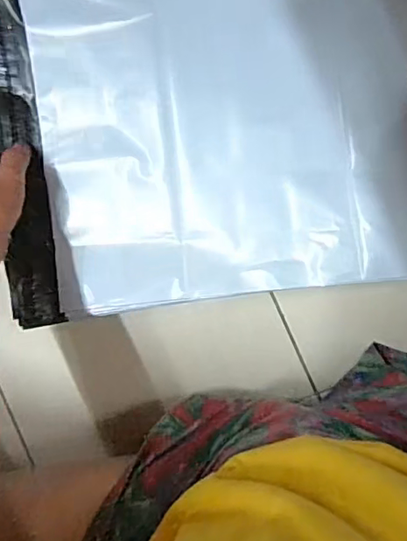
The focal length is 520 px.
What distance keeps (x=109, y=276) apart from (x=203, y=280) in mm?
89

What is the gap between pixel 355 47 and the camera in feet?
1.50

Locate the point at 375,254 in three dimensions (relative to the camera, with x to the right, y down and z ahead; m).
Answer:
(0.162, -0.016, 0.488)

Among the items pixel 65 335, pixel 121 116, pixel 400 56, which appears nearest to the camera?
pixel 400 56

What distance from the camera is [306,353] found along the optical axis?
1.758 ft

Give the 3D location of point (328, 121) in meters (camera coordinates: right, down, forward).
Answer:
(0.119, -0.142, 0.477)

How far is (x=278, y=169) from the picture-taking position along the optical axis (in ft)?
1.60

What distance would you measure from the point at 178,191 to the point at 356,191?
0.17 metres

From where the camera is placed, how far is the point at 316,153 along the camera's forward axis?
1.589 ft

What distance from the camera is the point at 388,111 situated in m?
0.47

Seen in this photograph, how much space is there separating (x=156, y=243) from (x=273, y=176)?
13.1 centimetres

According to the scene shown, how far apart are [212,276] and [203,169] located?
0.10 m

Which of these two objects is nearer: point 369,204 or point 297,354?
point 369,204

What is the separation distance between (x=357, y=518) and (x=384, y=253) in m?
0.24

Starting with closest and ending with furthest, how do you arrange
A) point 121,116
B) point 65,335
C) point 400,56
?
1. point 400,56
2. point 121,116
3. point 65,335

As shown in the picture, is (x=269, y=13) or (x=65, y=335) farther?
(x=65, y=335)

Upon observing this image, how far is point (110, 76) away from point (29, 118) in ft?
0.29

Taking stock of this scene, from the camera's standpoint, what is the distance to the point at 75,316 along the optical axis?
1.722ft

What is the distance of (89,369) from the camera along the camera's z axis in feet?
1.89

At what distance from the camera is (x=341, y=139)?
1.573 feet

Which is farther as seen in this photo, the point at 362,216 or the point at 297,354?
the point at 297,354

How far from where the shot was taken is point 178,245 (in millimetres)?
516

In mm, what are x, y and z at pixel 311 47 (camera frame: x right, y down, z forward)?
(101, -210, 461)
